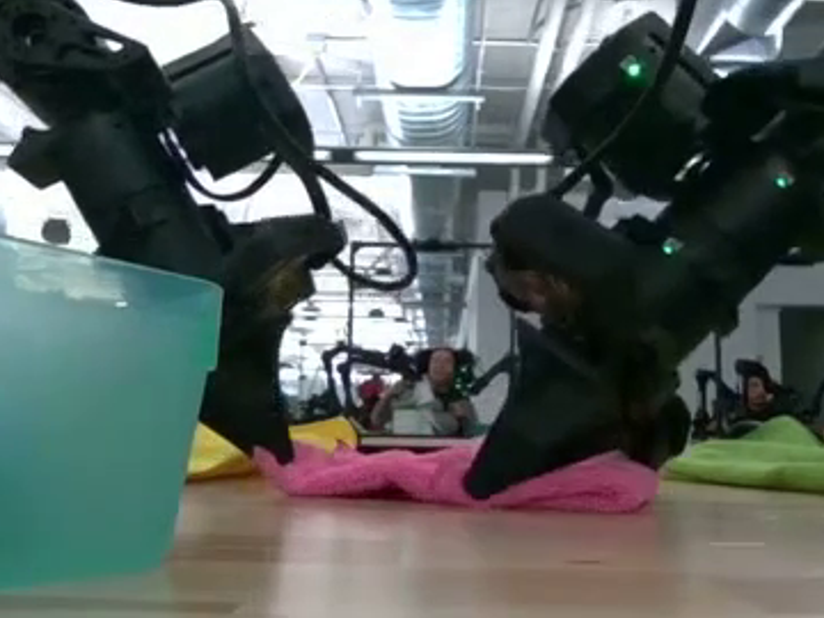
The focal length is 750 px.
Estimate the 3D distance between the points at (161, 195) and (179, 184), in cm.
1.6
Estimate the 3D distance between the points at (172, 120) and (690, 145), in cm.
26.3
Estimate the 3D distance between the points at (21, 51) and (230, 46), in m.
0.10
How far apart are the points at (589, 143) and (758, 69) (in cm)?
7.9
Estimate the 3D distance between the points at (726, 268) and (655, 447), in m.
0.10
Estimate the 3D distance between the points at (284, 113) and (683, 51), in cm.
20.5
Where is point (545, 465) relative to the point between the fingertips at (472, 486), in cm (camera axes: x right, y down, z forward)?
3.3, -1.0, -0.3
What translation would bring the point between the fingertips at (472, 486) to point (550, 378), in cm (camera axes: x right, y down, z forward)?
3.5, -4.9, -0.4
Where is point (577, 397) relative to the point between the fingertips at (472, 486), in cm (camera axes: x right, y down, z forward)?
4.4, -4.2, -2.2
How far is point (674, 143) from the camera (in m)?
0.34
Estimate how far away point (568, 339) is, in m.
0.32
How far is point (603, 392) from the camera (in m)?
0.31
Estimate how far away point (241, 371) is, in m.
0.38
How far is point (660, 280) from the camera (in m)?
0.33
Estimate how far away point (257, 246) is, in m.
0.33
